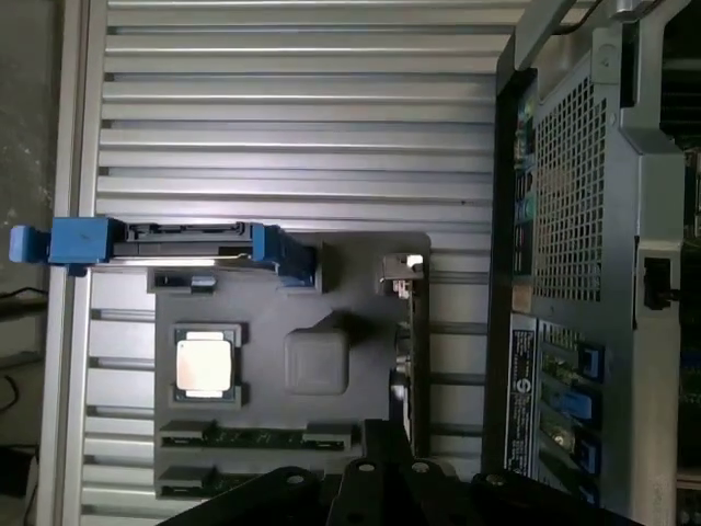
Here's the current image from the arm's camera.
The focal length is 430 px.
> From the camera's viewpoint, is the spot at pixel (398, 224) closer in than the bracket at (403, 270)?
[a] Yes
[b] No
[b]
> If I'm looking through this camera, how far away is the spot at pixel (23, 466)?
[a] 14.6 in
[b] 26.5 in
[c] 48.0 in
[c]
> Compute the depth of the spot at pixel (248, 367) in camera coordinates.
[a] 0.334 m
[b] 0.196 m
[a]
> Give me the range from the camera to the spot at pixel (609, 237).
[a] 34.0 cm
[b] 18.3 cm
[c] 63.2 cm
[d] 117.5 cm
[b]
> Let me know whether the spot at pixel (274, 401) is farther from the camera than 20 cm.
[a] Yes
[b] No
[a]
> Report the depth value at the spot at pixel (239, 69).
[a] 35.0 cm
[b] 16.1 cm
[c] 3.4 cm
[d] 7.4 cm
[a]
